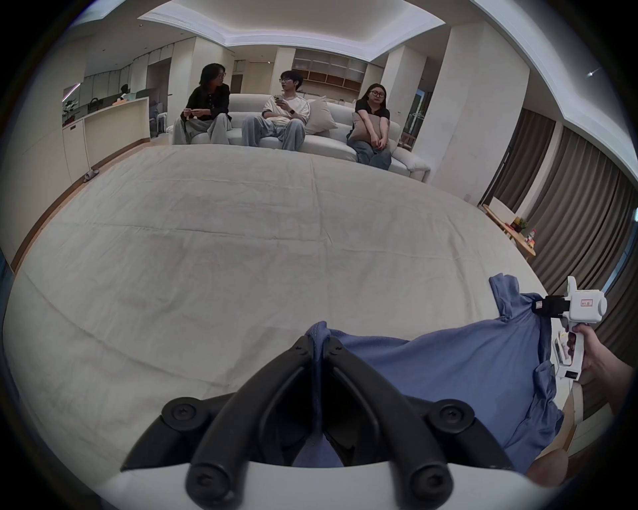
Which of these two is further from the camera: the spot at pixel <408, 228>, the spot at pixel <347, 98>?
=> the spot at pixel <347, 98>
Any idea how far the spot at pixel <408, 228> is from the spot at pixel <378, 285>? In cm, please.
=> roughly 22 centimetres
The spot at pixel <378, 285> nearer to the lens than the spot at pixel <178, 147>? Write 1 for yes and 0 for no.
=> 1
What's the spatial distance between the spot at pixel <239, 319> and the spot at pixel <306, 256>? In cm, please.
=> roughly 13 centimetres
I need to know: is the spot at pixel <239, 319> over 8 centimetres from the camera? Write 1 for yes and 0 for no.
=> 1
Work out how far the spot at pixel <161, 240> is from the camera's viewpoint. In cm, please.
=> roughly 23 centimetres
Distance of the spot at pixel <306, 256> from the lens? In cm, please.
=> roughly 27 centimetres
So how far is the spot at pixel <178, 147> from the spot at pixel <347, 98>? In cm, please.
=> roughly 534 centimetres
